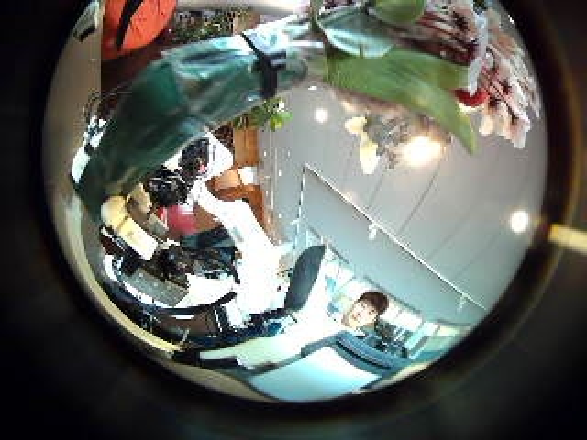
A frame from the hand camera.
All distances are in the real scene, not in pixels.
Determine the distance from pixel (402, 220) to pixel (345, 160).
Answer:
3.9 feet
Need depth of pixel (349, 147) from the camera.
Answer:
6.6 feet
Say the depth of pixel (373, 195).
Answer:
5.5 feet
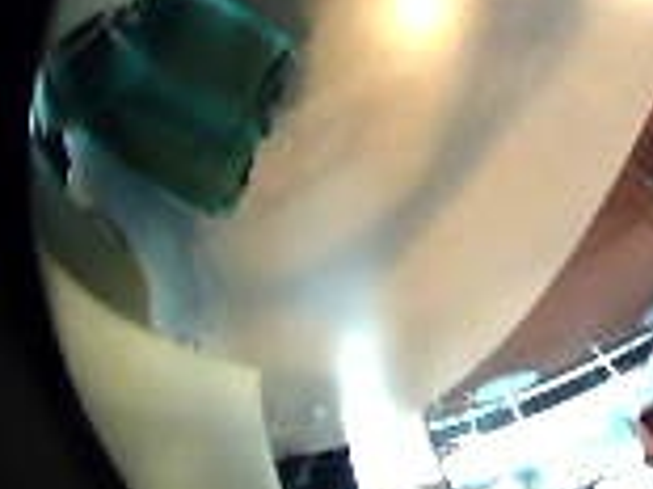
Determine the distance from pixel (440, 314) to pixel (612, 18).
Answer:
0.4 feet
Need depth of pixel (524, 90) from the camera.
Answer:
0.2 feet
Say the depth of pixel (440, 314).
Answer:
0.4 feet
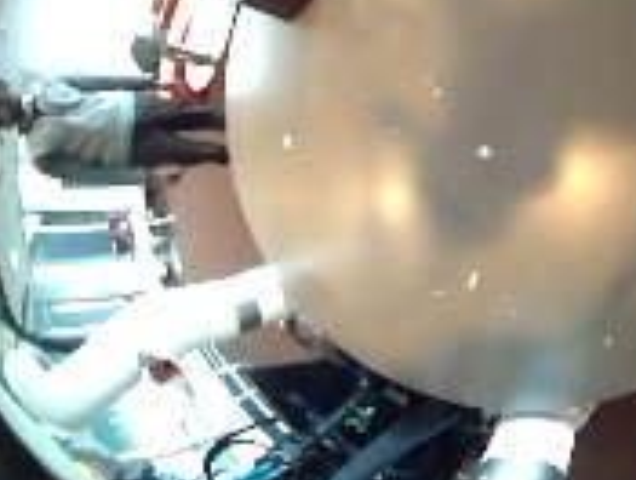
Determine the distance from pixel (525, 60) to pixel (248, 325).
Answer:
1.7 feet
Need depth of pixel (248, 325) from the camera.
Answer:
1.6 feet
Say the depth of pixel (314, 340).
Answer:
2.0 feet
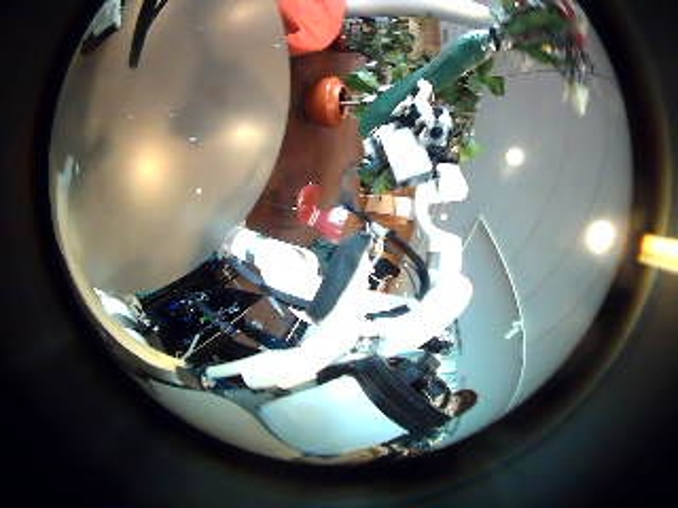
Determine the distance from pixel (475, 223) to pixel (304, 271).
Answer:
10.1 feet
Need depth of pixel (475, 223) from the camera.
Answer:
7.1 feet
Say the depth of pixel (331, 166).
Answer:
10.5 feet
